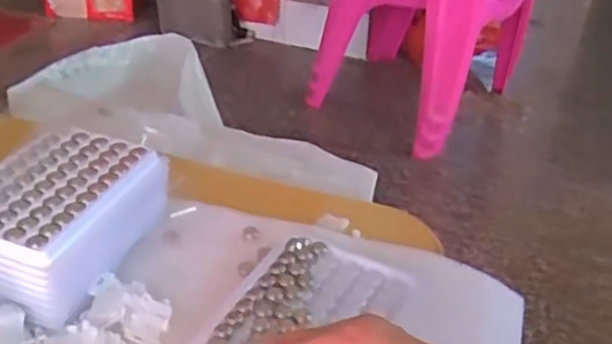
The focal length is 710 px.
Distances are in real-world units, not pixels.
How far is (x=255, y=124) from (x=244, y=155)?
4.729 feet

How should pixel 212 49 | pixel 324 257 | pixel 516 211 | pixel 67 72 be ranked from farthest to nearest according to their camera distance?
pixel 212 49 → pixel 516 211 → pixel 67 72 → pixel 324 257

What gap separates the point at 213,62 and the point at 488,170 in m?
1.004

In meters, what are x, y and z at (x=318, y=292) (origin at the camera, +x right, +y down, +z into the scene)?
(0.007, 0.073, 0.434)

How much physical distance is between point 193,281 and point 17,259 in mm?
107

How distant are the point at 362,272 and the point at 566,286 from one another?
4.027ft

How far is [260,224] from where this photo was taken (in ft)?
1.626

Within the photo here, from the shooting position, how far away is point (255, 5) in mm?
2695

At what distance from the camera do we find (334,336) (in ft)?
0.962

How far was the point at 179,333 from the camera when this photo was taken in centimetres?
40.2

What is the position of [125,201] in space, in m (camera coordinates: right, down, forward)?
(-0.114, 0.019, 0.446)

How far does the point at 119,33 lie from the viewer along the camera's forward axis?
9.156 feet

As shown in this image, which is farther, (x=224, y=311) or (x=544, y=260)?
(x=544, y=260)

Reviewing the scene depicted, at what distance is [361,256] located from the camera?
18.33 inches

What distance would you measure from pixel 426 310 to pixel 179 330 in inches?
5.79

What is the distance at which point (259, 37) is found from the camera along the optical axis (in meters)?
2.699

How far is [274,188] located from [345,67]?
1918 millimetres

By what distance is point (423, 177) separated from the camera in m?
1.877

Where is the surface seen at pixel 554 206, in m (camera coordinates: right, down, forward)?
(0.616, 0.087, 1.822)

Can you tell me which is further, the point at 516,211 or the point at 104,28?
the point at 104,28

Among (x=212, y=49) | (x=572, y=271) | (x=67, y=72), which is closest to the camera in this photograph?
(x=67, y=72)

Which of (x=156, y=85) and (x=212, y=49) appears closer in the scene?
(x=156, y=85)

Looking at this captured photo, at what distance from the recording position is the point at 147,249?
0.458 m
